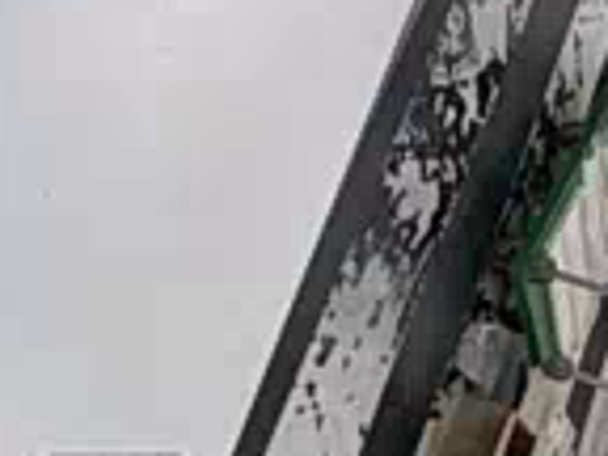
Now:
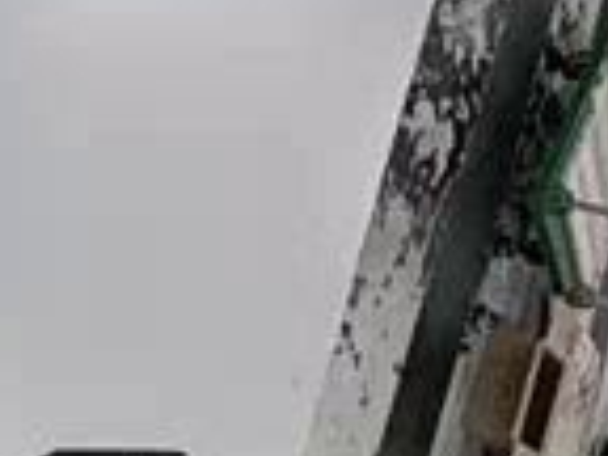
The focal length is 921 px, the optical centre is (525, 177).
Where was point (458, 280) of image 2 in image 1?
[432, 345]
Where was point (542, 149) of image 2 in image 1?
[528, 217]
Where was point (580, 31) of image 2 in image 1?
[575, 102]
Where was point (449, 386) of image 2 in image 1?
[414, 455]
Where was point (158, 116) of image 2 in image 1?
[54, 174]
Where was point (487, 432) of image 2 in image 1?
out of view
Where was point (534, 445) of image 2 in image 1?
out of view
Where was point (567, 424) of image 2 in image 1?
out of view
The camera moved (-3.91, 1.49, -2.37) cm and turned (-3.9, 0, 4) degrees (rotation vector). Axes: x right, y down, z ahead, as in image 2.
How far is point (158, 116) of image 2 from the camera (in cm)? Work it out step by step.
Same point in image 1: (54, 174)
Lens distortion: small
With the camera's turn undone = (54, 174) rotated by (3.9, 0, -4) degrees = (52, 144)
Parallax in x = 52 - 158 = -106 px
Pixels from centre = 52 - 525 = -473 px
Depth = (focal length * move right - pixels from centre * move ahead) / parallax = (921 * (-3.91) - (-473) * (-2.37)) / (-106) = (-3601.11 - 1121.01) / (-106) = -4722.12 / (-106) = 44.5 cm
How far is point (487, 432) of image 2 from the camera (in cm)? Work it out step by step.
Same point in image 1: out of view, so can't triangulate
Depth by eye ~ 275.9 cm
